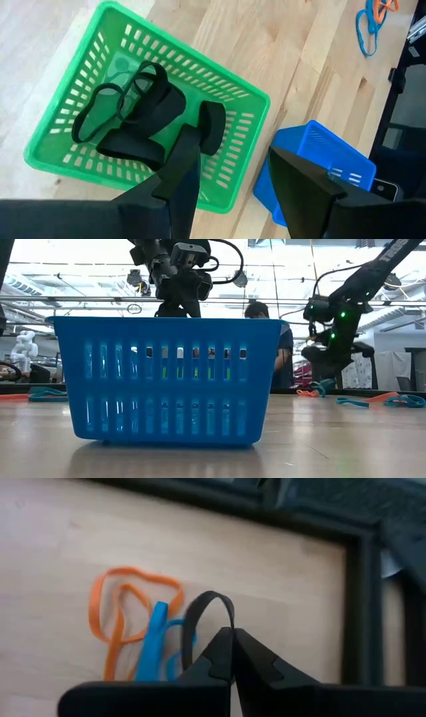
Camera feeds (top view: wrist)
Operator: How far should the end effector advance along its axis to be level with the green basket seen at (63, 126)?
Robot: 0.040 m or so.
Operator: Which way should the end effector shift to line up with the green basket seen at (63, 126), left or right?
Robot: Easy: left.
